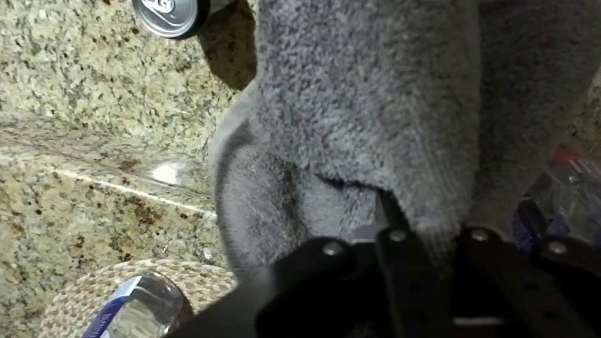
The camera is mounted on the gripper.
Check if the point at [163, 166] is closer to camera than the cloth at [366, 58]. No
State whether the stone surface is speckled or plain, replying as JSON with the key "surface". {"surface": "speckled"}
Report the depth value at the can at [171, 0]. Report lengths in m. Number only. 0.389
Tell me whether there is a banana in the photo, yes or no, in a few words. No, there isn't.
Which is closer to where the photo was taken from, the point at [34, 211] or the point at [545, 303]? point at [545, 303]
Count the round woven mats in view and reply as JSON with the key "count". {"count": 1}
